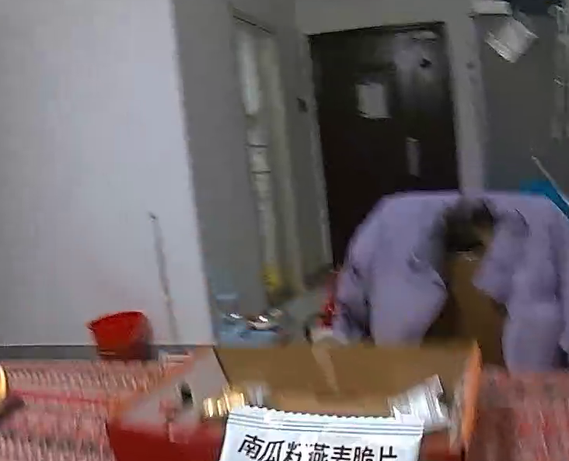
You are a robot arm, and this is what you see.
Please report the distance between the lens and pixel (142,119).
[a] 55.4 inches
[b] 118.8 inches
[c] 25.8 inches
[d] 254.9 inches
[b]

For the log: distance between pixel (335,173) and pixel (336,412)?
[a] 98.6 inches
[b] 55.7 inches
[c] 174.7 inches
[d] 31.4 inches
[c]

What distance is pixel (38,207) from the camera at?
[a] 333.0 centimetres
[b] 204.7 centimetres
[a]

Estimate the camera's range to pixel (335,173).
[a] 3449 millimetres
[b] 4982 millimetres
[b]

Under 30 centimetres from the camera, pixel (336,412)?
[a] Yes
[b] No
[b]

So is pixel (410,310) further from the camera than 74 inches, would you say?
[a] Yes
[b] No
[b]

